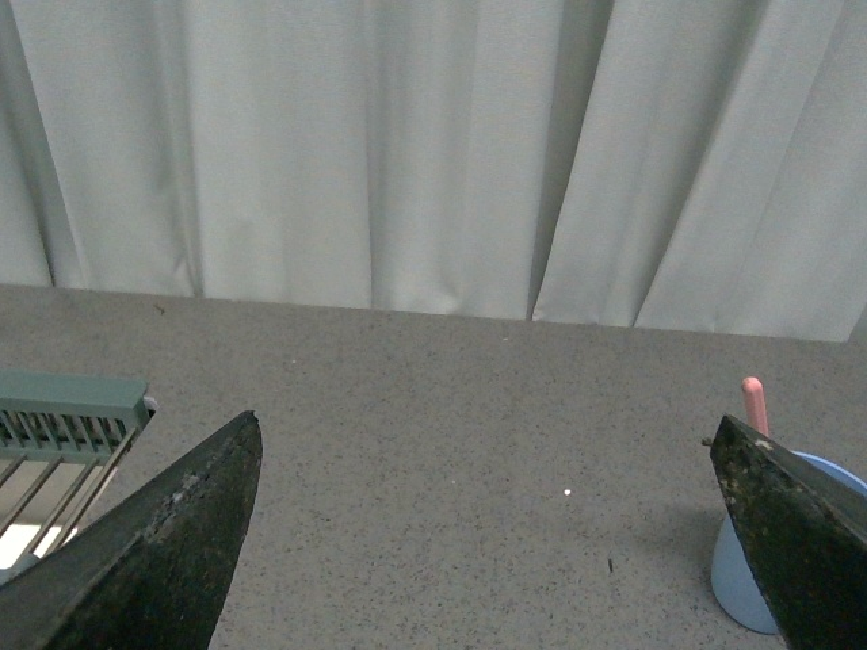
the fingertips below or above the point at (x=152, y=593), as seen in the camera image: above
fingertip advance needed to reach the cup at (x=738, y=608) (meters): 0.144
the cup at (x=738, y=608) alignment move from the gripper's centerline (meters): right: 0.193, down: 0.265
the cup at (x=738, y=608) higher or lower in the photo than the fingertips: lower
